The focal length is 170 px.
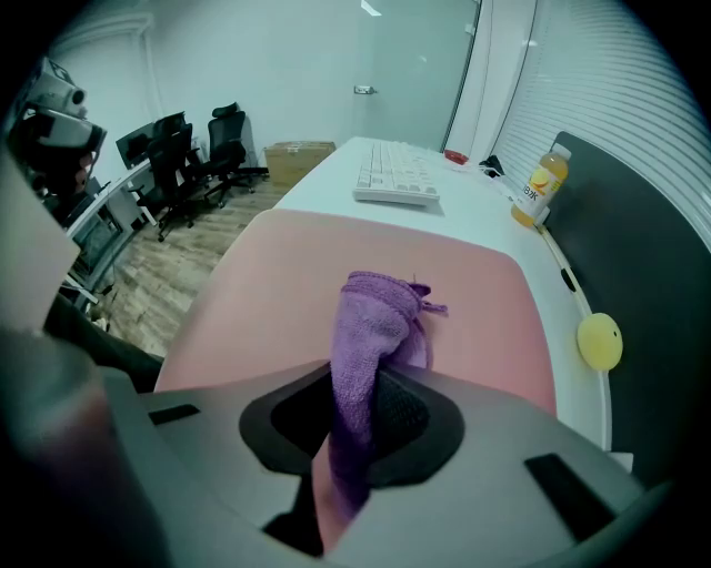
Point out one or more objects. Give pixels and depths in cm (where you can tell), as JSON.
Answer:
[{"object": "yellow ball", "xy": [600, 341]}, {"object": "purple cloth", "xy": [372, 333], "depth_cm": 9.5}, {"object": "orange drink bottle", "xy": [534, 185]}, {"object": "white keyboard", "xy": [397, 178], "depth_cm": 25.2}]

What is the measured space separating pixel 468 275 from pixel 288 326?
20.0cm

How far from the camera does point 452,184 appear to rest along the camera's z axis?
1.136ft

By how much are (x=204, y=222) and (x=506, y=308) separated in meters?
2.198

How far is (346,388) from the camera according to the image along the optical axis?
0.083m

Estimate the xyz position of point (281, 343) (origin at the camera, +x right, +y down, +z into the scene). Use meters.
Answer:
(-0.060, 0.050, 0.124)

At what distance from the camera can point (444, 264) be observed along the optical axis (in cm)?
18.5

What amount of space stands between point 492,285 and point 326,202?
0.260 m

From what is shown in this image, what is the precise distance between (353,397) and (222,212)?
83.28 inches

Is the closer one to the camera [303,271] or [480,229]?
[303,271]

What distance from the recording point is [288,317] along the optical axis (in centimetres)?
13.7

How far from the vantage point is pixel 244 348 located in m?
0.118

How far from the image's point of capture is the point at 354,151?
0.424m

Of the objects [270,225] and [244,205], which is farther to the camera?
[244,205]

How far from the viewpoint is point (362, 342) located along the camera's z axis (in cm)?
9.3

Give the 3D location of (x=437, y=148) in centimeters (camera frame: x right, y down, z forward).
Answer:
(75.6, -124.5, 123.9)

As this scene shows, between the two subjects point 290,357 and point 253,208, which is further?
point 253,208

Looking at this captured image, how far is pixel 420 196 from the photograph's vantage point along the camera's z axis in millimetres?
232
